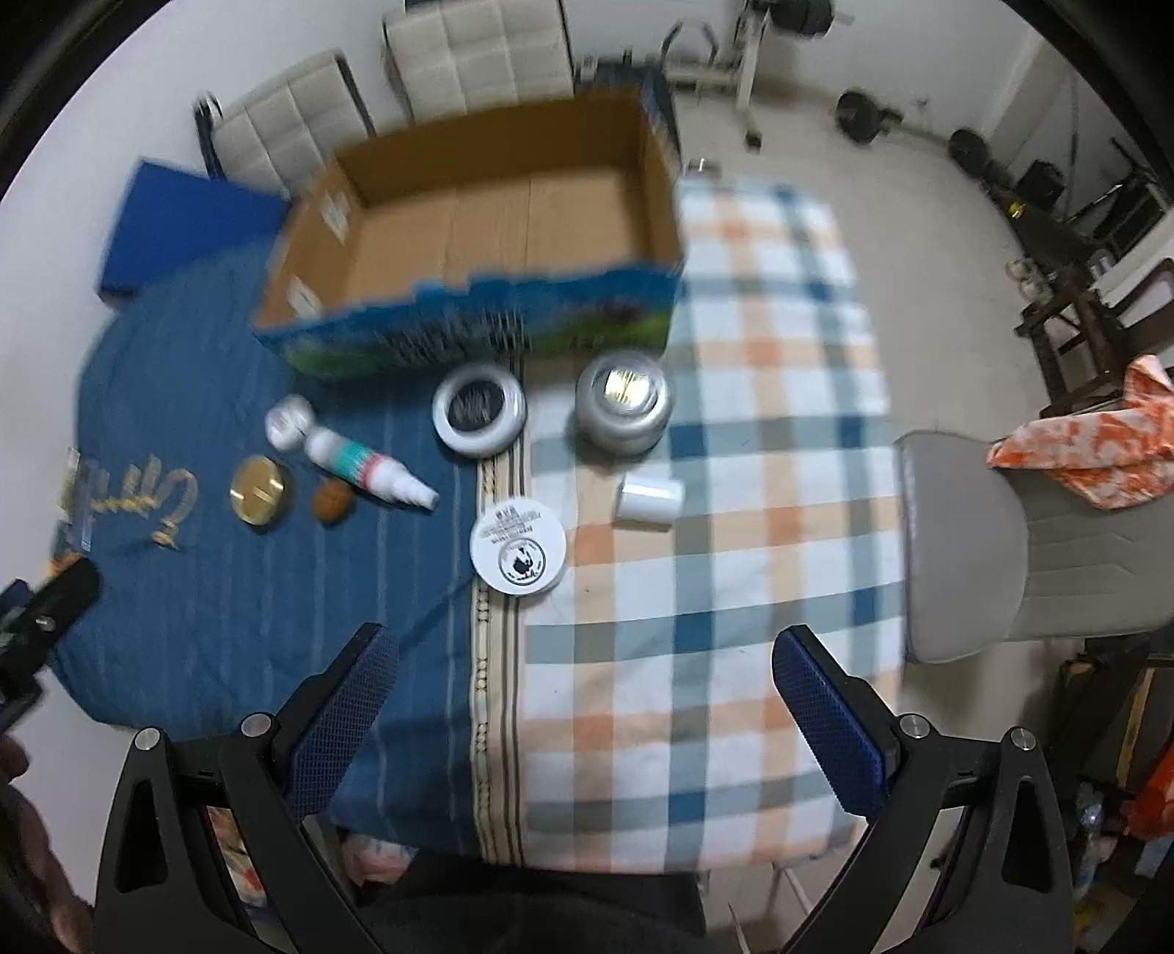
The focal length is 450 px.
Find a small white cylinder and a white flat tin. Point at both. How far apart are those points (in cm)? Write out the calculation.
Small white cylinder: pixel (650, 501), depth ≈ 31.1 cm
White flat tin: pixel (518, 556), depth ≈ 29.6 cm
Difference across the image ≈ 9.6 cm
Depth difference = 31.1 - 29.6 = 1.5 cm
Total distance = √(difference across the image² + depth difference²) = √(9.6² + 1.5²) = 9.7 cm
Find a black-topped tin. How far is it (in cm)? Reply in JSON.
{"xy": [479, 409], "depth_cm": 33.2}
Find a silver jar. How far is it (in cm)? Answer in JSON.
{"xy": [624, 401], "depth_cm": 31.0}
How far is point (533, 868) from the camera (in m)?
0.283
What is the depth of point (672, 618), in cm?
31.3
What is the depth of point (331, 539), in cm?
34.4
